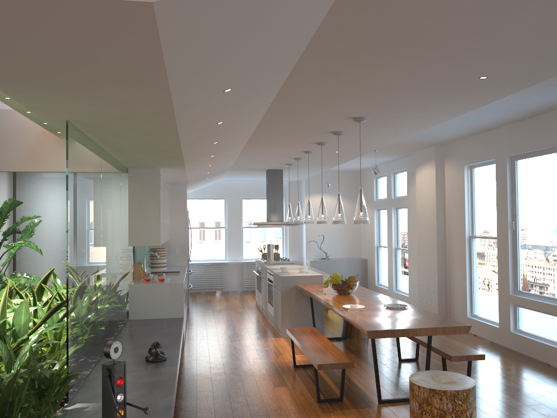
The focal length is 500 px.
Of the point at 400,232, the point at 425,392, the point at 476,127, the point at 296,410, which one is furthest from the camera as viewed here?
the point at 400,232

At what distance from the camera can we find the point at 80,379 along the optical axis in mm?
3645

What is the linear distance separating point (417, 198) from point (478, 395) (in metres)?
4.26

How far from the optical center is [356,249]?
37.5 feet

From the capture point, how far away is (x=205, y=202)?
456 inches

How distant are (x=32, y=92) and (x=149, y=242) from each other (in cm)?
375

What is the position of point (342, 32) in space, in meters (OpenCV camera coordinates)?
(0.33, -0.90, 2.55)

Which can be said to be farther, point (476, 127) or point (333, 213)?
point (333, 213)

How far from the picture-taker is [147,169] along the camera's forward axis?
248 inches

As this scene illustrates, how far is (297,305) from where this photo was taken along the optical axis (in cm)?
678

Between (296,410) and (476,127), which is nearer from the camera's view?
(296,410)

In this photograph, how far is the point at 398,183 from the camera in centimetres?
949

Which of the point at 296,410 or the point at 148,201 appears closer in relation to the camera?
the point at 296,410

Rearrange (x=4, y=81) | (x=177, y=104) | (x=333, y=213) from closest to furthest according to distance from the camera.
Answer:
(x=4, y=81)
(x=177, y=104)
(x=333, y=213)

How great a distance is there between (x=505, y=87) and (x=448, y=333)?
6.38ft

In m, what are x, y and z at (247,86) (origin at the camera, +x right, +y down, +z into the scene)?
(-0.20, -0.78, 3.19)

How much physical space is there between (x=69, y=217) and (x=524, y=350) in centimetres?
513

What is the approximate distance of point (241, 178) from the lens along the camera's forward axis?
424 inches

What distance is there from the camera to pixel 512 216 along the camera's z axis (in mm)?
6041

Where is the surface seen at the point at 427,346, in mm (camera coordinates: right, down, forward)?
(1301, 1208, 4351)

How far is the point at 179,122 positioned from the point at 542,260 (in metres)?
4.34

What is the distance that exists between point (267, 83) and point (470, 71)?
4.34 ft

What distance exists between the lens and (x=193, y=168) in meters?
6.76
